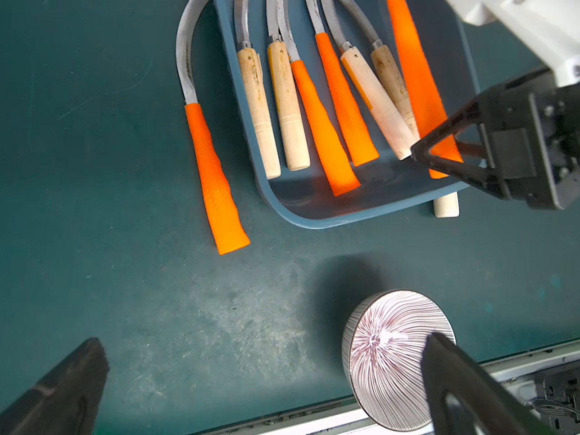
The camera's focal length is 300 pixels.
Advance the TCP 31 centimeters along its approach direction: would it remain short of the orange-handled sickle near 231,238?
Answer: No.
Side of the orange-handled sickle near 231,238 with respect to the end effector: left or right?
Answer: Left.
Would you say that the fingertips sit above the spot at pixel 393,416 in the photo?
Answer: Yes.
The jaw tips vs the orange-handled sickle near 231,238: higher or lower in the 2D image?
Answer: Lower.
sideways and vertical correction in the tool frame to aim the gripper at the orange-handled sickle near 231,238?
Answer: 2.1 centimeters left, 8.0 centimeters down.
